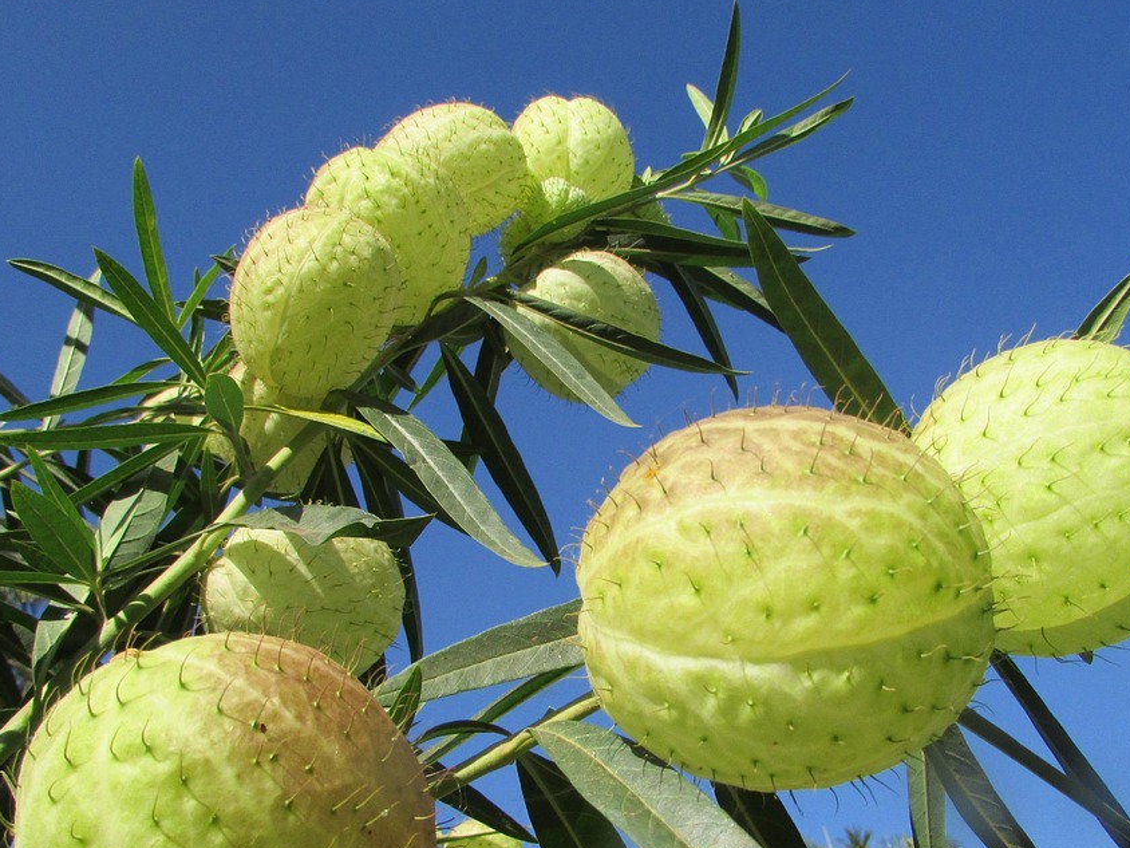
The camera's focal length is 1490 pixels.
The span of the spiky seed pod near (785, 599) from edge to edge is 6 cm.
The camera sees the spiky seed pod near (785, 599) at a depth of 22 cm.
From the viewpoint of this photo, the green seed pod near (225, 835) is 22 cm away.
